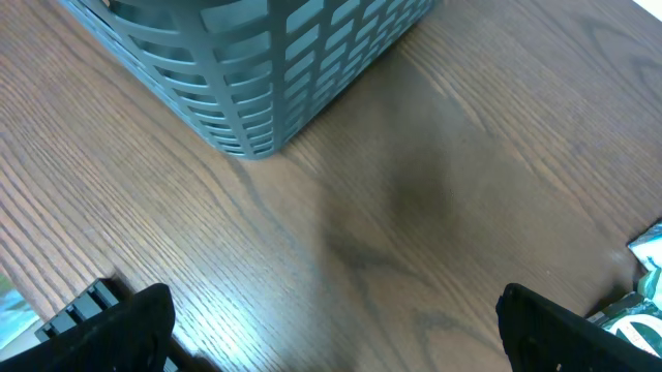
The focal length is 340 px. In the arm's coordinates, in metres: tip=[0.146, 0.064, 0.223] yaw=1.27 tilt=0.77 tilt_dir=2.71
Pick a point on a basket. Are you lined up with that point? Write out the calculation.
Basket: at (244, 62)
Where the gripper would land if it went straight down: (298, 296)
Offset right in the image ≈ -0.038 m
Offset up in the image ≈ 0.106 m
Image right, in the arm's axes = (cos(yaw), sin(yaw)) = (cos(1.27), sin(1.27)) = (0.296, 0.955)
Image up, in the arm's axes = (-sin(yaw), cos(yaw)) = (-0.955, 0.296)
Move = offset right * image right + offset up * image up = -0.038 * (0.296, 0.955) + 0.106 * (-0.955, 0.296) = (-0.112, -0.005) m
Target = tip + move = (0.146, 0.064) + (-0.112, -0.005) = (0.034, 0.059) m
Distance to move = sqrt((-0.112)^2 + (-0.005)^2) = 0.112 m
Lined up (within 0.02 m)? 0.112 >= 0.02, so no
